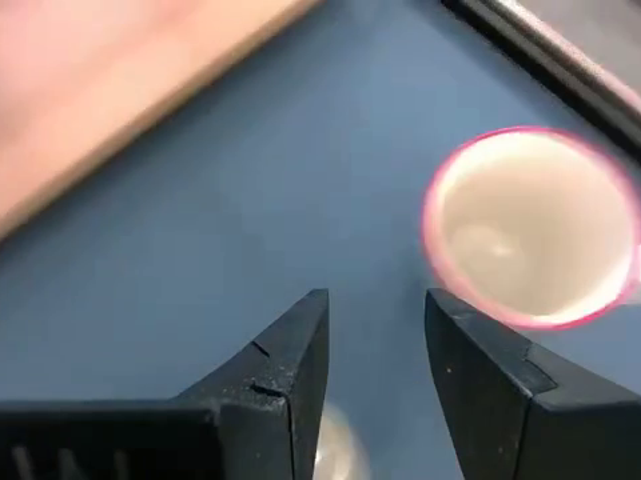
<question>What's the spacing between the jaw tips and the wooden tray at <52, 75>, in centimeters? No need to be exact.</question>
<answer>Something like 33 centimeters.</answer>
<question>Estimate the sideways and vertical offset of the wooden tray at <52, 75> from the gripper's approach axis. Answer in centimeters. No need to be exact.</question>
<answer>It's 23 centimeters to the left and 6 centimeters up.</answer>
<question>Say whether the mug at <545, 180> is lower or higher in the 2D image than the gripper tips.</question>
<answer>The mug at <545, 180> is higher in the 2D image.</answer>
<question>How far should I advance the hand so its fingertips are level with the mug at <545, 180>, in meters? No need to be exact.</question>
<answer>Around 0.11 meters to go.</answer>
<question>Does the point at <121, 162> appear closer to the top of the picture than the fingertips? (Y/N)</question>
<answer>Y.</answer>
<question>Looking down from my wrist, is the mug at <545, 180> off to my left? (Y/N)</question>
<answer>N</answer>
